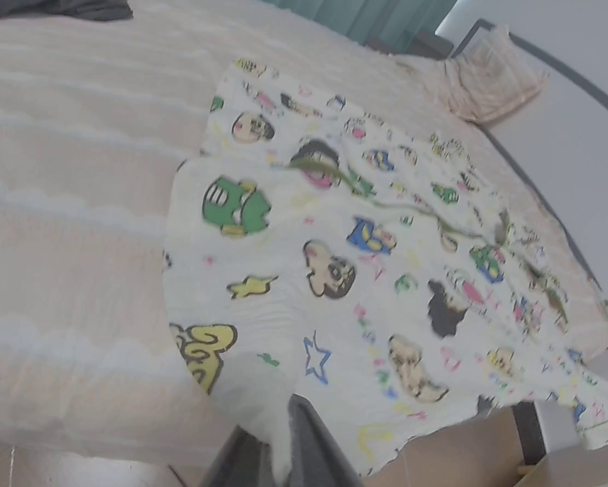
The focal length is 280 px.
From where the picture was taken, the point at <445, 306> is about 21.4 centimetres away.
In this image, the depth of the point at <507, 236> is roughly 40.4 centimetres.
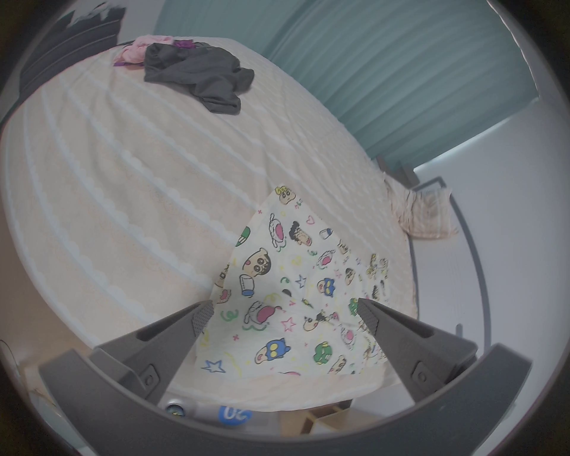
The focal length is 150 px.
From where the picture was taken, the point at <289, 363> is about 19.6 centimetres away.
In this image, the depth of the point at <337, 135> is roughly 74.6 centimetres.
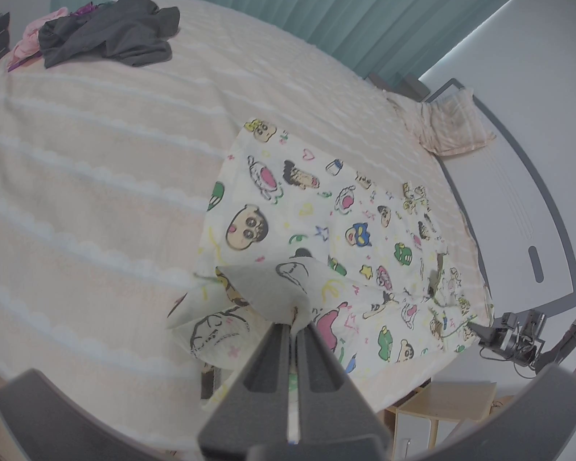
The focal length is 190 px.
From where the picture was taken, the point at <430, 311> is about 27.2 centimetres away.
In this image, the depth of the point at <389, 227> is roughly 32.3 centimetres.
